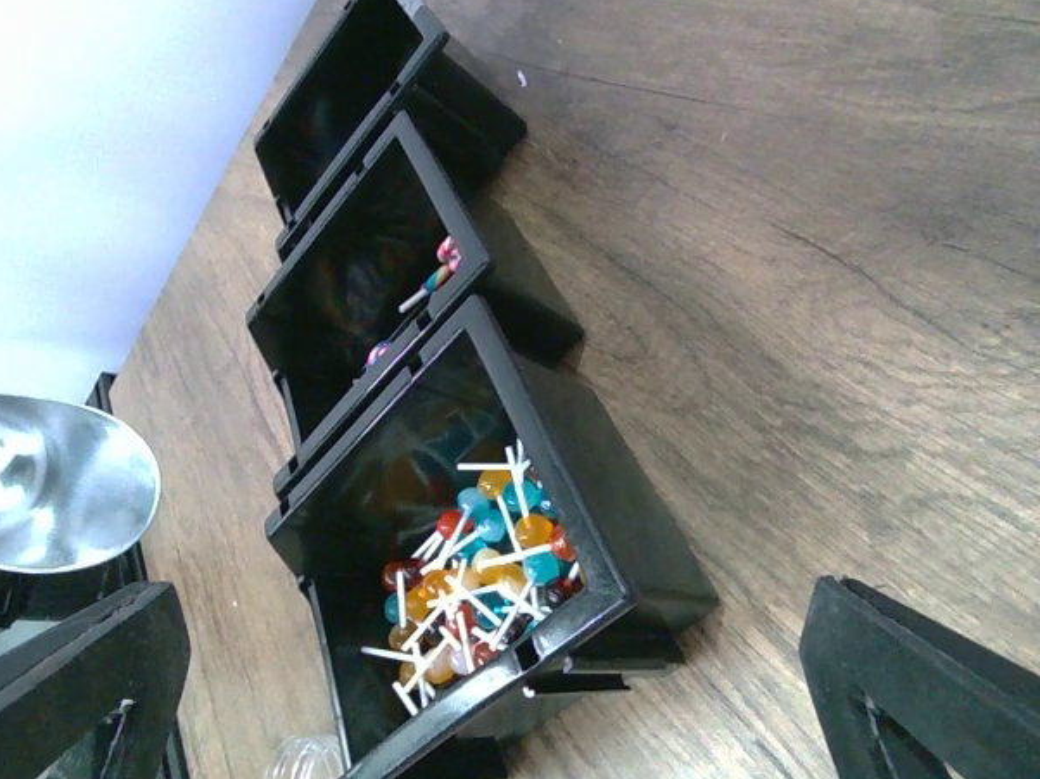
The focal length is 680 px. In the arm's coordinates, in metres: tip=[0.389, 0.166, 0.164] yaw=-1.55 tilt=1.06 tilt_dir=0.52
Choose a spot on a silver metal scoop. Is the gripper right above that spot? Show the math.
Silver metal scoop: pixel (47, 486)
Spot straight below the gripper: (826, 657)
Gap right in the picture ≈ -0.211 m
Gap up in the picture ≈ 0.057 m
Picture right, in the arm's axes = (cos(yaw), sin(yaw)) = (cos(-1.55), sin(-1.55)) = (0.021, -1.000)
Picture up, in the arm's axes = (-sin(yaw), cos(yaw)) = (1.000, 0.021)
Move = gap right * picture right + gap up * picture up = -0.211 * (0.021, -1.000) + 0.057 * (1.000, 0.021) = (0.053, 0.212) m
Target = tip + move = (0.389, 0.166) + (0.053, 0.212) = (0.442, 0.378) m
Length of the move = sqrt(0.053^2 + 0.212^2) = 0.219 m
Lined up (within 0.02 m)? 0.219 >= 0.02, so no
